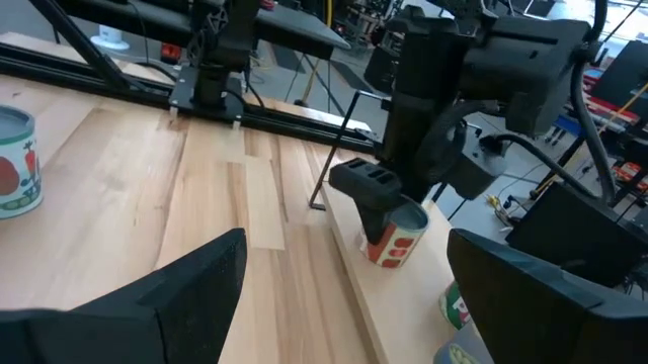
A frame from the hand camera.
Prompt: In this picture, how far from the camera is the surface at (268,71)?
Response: 342.0 cm

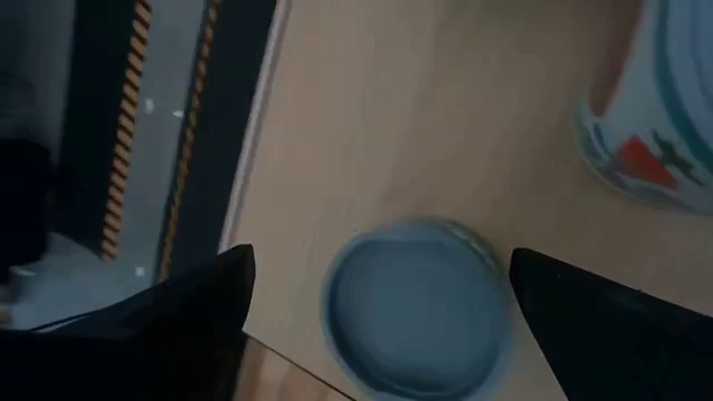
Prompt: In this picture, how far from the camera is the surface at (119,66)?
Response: 143.0 cm

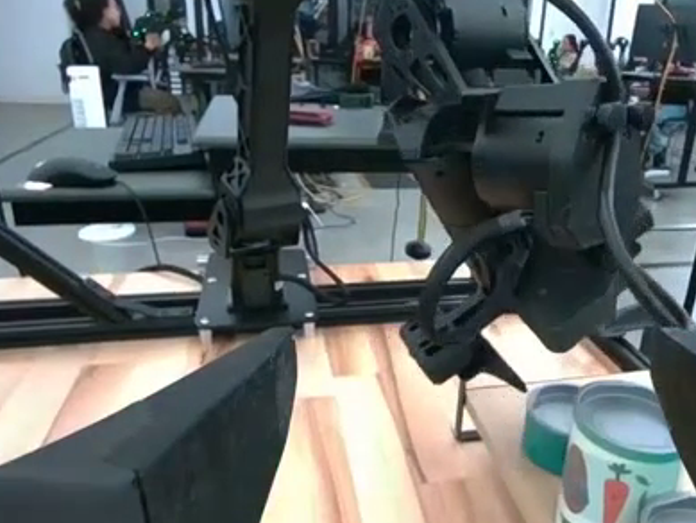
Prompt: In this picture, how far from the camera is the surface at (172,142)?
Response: 113.7 cm

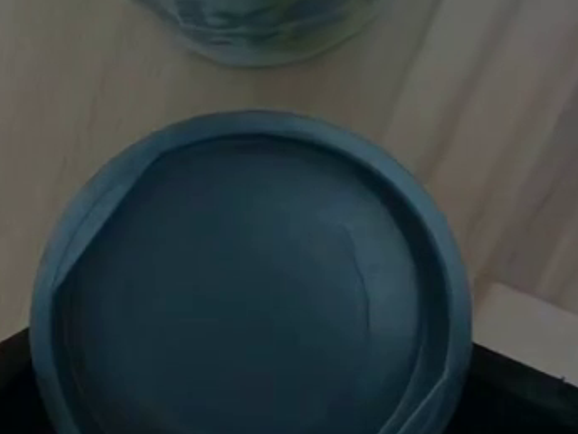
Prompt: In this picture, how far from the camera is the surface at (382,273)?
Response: 8.6 cm

